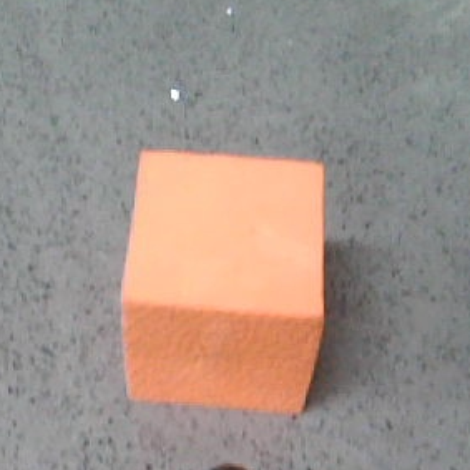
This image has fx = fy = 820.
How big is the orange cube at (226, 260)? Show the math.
Actual size ≈ 8.2 cm
Opposite edges: (215, 405), (234, 156)
Apparent size = √((234 − 215)² + (405 − 156)²) = 250 px
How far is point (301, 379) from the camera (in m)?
0.258
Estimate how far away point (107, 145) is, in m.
0.351
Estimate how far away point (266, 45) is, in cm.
39.6
